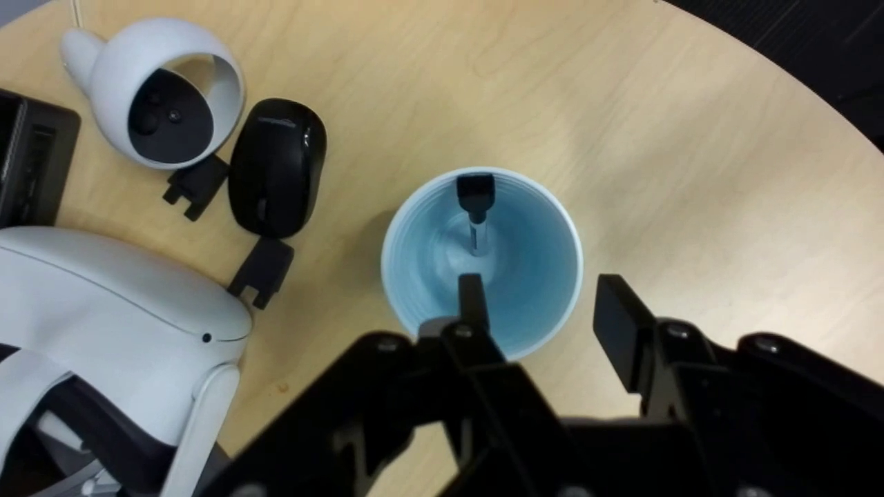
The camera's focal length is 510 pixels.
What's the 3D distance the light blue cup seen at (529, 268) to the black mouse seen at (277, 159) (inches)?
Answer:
7.1
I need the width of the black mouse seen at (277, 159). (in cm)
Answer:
6.0
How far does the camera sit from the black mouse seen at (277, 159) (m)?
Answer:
0.338
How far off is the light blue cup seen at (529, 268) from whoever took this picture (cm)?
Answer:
32.4
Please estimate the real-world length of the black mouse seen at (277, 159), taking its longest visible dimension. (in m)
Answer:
0.094
